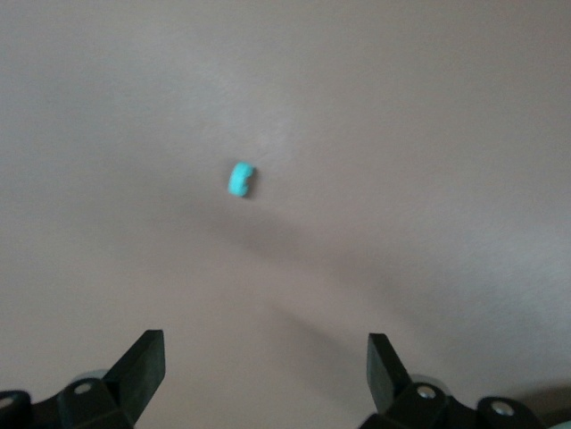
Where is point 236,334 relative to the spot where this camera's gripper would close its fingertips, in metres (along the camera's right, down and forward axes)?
(-0.030, 0.028, 0.104)

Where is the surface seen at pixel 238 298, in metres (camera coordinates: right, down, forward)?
(-0.038, 0.062, 0.266)

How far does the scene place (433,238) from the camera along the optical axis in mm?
248

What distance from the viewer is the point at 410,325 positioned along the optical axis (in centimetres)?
25.4

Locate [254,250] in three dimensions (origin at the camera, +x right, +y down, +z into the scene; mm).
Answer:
(-25, 24, 263)

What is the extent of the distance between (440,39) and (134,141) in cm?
23.6

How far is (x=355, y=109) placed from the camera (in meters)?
0.248

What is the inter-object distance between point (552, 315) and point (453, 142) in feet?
0.465

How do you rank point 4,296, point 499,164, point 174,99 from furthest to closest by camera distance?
1. point 4,296
2. point 174,99
3. point 499,164

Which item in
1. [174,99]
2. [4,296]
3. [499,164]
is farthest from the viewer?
[4,296]

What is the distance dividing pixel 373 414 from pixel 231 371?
20.6cm

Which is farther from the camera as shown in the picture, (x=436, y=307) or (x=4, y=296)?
(x=4, y=296)

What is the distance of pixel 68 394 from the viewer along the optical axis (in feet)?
0.348

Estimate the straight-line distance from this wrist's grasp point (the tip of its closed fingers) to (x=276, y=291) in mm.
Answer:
99

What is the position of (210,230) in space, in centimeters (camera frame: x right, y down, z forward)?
(-6.0, 0.9, 26.5)

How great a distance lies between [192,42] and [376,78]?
13.9 cm

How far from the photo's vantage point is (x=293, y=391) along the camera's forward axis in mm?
267

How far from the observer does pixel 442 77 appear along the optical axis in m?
0.239

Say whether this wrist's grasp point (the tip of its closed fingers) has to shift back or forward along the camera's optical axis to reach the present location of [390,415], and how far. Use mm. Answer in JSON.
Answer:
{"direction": "back", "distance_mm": 72}

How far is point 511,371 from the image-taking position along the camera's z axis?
0.249 m

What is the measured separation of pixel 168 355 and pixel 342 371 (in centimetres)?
13.8

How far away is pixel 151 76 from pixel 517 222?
11.36 inches

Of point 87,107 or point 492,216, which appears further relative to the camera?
point 87,107

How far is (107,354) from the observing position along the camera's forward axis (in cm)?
28.2

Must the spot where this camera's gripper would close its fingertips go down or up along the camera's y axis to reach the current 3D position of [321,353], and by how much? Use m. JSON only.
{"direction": "down", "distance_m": 0.040}

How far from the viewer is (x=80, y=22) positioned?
0.865 ft

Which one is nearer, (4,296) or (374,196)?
(374,196)
